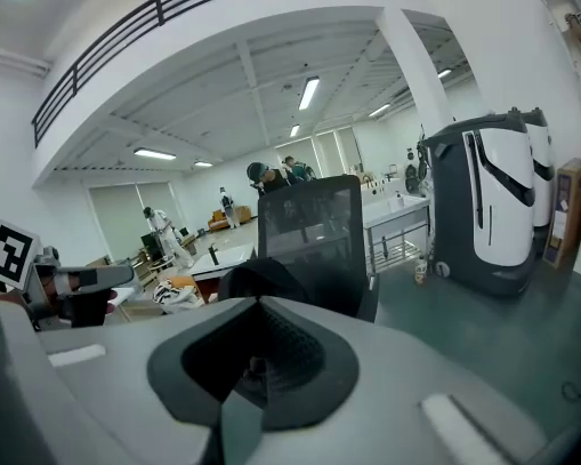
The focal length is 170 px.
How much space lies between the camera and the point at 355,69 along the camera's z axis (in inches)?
88.34

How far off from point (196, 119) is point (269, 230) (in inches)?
119.33

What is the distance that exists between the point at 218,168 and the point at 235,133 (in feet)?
6.70

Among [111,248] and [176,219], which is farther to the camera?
[176,219]

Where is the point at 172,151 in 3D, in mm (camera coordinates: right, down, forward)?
(-2804, -1950, 3284)

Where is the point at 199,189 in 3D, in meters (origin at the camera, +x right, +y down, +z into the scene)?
(-3.248, -1.536, 5.482)

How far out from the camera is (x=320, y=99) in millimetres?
3428

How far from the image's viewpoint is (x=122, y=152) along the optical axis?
2.22m

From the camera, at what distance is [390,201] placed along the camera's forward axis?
145.7 cm

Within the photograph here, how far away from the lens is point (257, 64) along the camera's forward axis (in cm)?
161.7

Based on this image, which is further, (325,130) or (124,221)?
(325,130)

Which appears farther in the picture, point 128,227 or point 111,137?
point 128,227

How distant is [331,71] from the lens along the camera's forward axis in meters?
2.29

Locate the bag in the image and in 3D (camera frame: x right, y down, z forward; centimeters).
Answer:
[266, 278], at (-6.3, 12.5, 46.1)

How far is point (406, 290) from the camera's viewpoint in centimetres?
124.2

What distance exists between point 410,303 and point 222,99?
328.7 centimetres

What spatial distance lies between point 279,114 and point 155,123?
2.79 meters

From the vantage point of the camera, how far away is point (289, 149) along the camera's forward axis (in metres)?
5.48
